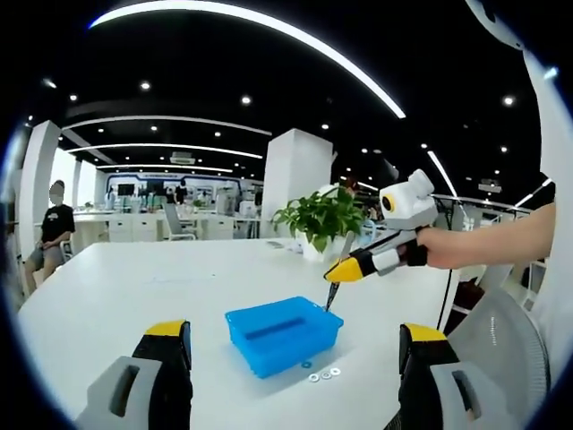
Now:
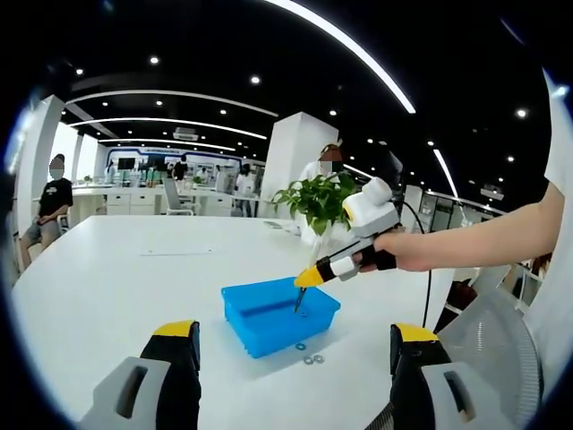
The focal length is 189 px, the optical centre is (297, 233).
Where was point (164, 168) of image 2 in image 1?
[163, 193]
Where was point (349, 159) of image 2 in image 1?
[346, 171]
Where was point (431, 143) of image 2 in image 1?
[424, 146]
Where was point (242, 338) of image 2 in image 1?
[247, 360]
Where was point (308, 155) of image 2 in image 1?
[305, 171]
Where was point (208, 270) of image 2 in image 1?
[212, 294]
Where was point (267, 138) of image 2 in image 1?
[263, 157]
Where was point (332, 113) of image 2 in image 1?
[324, 127]
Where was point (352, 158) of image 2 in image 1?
[348, 169]
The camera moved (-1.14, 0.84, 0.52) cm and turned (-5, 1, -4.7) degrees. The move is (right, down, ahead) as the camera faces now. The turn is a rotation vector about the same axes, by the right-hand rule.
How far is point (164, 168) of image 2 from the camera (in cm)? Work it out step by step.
In image 1: (163, 193)
Lens distortion: too large to triangulate
Depth by eye ≈ 409.1 cm
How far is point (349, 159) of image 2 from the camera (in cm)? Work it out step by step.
In image 1: (346, 171)
Lens distortion: too large to triangulate
Depth by eye ≈ 452.5 cm
